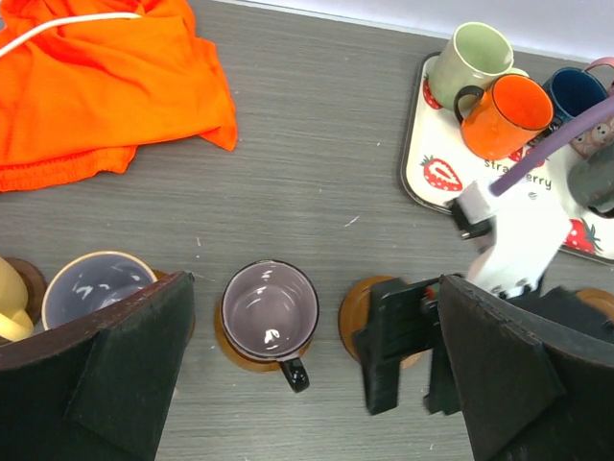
Q1. Measure how far the point at (x=314, y=79) and the point at (x=106, y=278) are from each other.
A) 0.379 m B) 0.834 m
A1. A)

Q2. Give me the range from the camera to the point at (x=349, y=68).
A) 0.387 m B) 0.602 m
A2. B)

Q3. How far into the scene is the point at (x=232, y=203), counting from the camera?
A) 0.926 m B) 0.273 m C) 0.503 m D) 0.148 m
A3. C)

Q4. Which is closest to the camera between the point at (x=93, y=197) and the point at (x=377, y=392)?
A) the point at (x=93, y=197) B) the point at (x=377, y=392)
A4. B)

Q5. quick check: the point at (x=314, y=79) or the point at (x=253, y=209) closer to cam?
A) the point at (x=314, y=79) B) the point at (x=253, y=209)
A5. B)

Q6. Estimate the distance from the camera to the point at (x=106, y=278).
A) 0.746 m B) 0.380 m
A6. B)

Q7. Find the distance between the point at (x=377, y=392) and the point at (x=93, y=197).
A) 0.107 m B) 0.203 m C) 0.723 m D) 0.383 m
A7. D)

